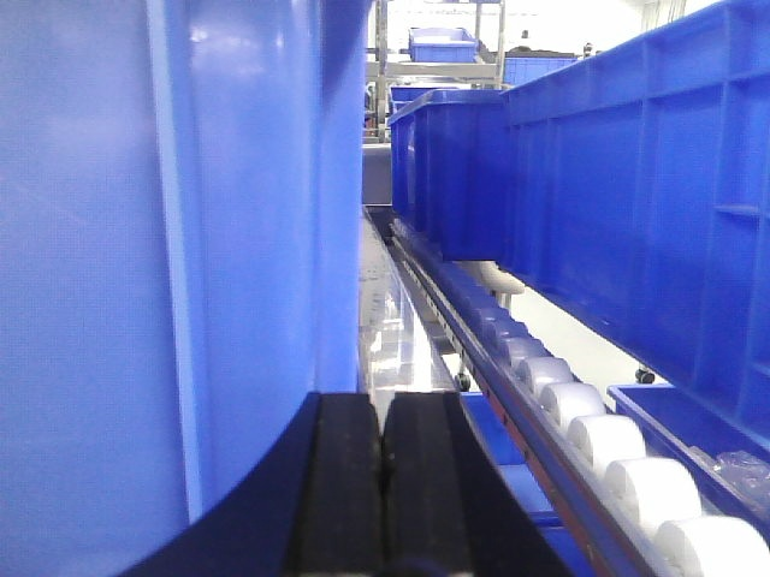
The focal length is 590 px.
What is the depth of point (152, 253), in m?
0.159
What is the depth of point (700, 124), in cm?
26.4
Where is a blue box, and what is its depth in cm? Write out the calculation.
Pixel: (450, 135)
Edges: (446, 91), (456, 259)
Apparent span = √((456 − 446)² + (259 − 91)²) = 168 px
True span ≈ 16.6 cm
Depth = focal length × true span ÷ apparent span = 590 × 16.6 ÷ 168 = 58.3 cm
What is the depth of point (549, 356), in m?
0.387
